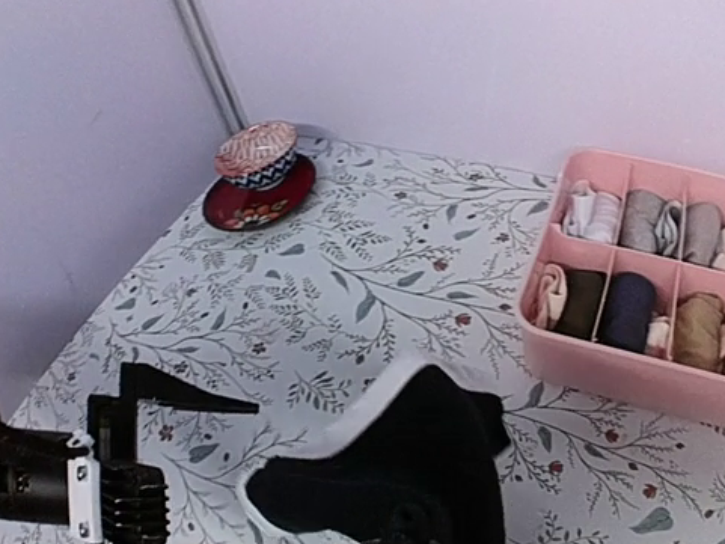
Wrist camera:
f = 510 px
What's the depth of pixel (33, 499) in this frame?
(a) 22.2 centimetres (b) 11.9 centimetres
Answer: a
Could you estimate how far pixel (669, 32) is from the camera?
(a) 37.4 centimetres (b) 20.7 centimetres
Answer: a
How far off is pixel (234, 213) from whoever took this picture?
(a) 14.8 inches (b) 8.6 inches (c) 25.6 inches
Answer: c
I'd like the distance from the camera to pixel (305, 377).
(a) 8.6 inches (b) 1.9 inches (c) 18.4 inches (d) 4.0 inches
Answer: c
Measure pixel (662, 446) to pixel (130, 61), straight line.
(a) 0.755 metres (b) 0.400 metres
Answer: a
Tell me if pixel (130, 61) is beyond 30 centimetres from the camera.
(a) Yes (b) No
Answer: a
